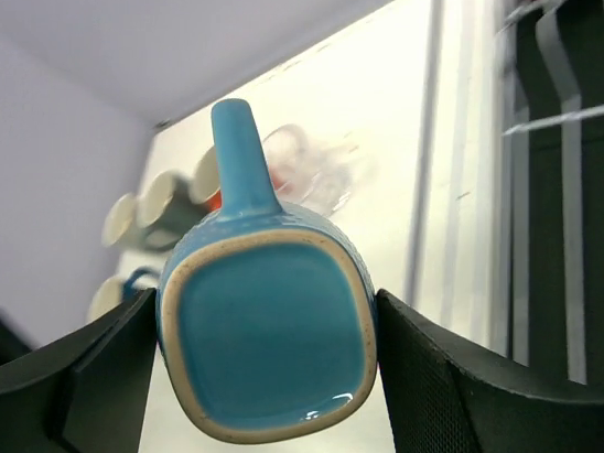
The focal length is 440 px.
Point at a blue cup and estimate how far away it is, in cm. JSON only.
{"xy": [266, 303], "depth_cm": 10.7}
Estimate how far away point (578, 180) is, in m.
0.295
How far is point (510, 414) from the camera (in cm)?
6.1
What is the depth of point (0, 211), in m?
0.779
